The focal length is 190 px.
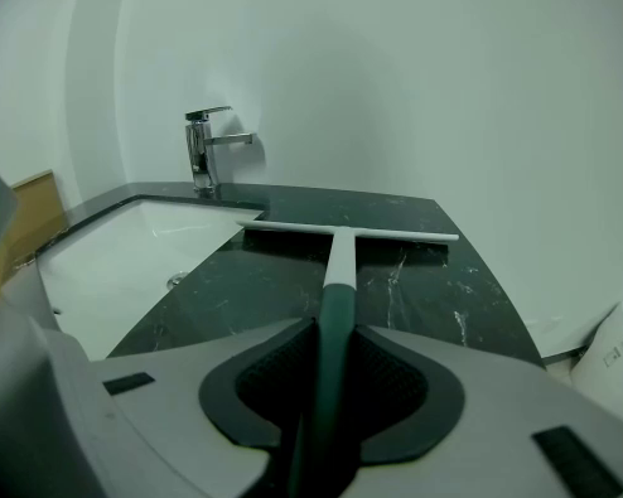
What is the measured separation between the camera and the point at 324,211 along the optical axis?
0.897ft

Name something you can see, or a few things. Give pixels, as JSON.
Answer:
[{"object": "squeegee", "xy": [339, 259]}]

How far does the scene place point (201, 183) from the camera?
15.36 inches

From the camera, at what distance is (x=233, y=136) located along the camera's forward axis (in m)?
0.343

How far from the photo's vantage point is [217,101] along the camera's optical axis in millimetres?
347

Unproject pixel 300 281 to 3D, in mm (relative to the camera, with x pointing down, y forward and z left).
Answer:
(27, 155, 9)

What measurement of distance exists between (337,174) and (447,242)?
0.813ft

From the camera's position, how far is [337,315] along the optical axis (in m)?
0.104

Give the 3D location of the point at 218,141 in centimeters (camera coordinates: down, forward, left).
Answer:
(-21.7, 34.7, 20.0)

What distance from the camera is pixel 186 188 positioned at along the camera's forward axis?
0.424m

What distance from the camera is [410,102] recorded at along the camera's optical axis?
249 mm

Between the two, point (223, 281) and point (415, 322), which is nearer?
point (415, 322)

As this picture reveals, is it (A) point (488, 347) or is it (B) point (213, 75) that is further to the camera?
(B) point (213, 75)

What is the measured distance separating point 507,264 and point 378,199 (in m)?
0.386

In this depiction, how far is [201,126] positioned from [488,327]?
52.0 centimetres

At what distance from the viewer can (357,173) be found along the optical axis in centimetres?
34.5

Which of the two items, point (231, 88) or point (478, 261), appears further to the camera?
point (231, 88)

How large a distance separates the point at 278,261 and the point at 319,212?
0.121 m
